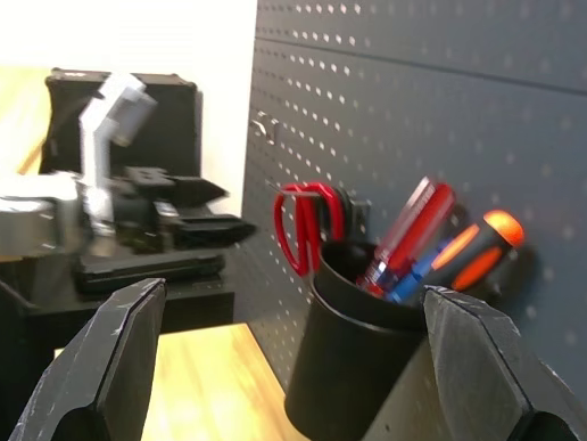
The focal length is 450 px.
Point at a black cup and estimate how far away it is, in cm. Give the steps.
Position in the image: (356, 341)
Opposite edges: (303, 333), (410, 358)
Size in pixels = √((410 − 303)² + (358 − 333)²) = 110 px
Physical size ≈ 6.3 cm
Distance from the camera = focal length × physical size / size in pixels = 450 × 6.3 / 110 = 25.8 cm
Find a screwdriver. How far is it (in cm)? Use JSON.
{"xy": [415, 228], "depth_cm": 27.6}
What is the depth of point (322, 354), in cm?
26.3
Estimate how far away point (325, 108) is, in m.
0.435
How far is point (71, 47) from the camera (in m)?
1.826
